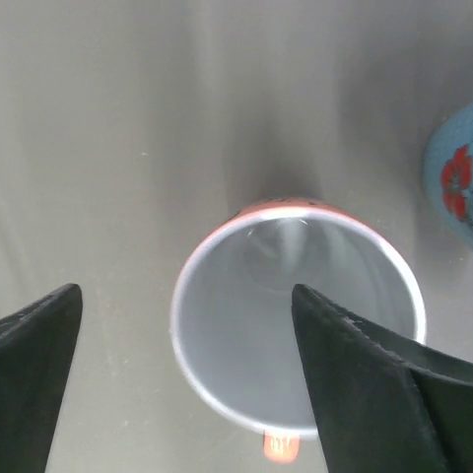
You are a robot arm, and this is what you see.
Do you need to move left to be aligned with the mug @ (468, 152)?
A) No
B) Yes
A
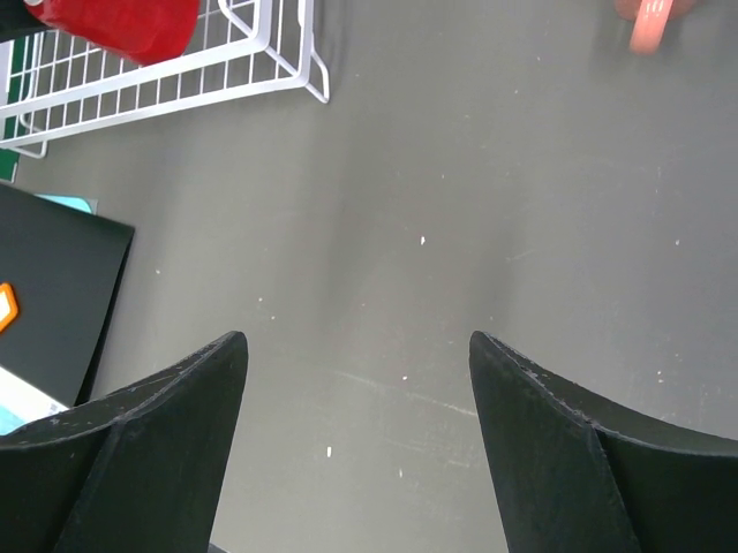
Do you need to move left to be aligned with the orange mug @ (647, 29)?
A) No
B) Yes
A
